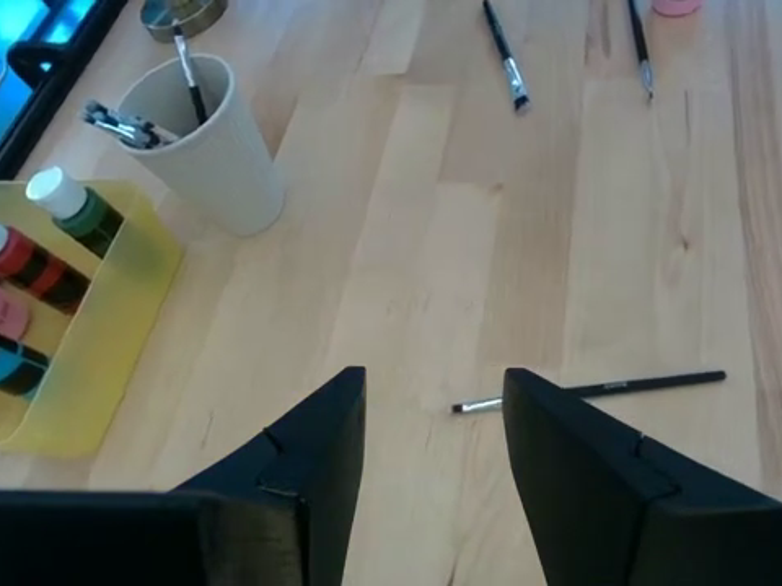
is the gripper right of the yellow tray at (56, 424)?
yes
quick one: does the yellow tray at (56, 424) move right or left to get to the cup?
right
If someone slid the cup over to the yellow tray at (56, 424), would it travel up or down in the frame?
down
